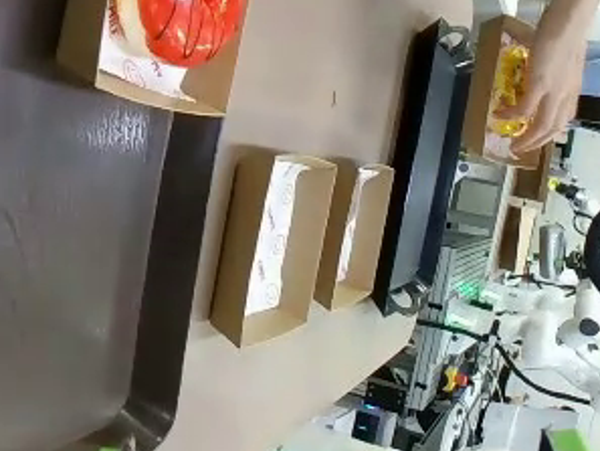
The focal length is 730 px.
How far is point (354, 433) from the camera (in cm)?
290.5
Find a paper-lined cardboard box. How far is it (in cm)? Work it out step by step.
Position in the image: (356, 193)
Endpoints: (341, 306), (366, 164)
Size in pixels = sqrt((366 - 341)**2 + (306 - 164)**2) = 144 px
Actual size ~ 15.4 cm
Depth = focal length * actual size / size in pixels = 730 * 15.4 / 144 = 78.1 cm
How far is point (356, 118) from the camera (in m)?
0.770
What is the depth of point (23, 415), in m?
0.347
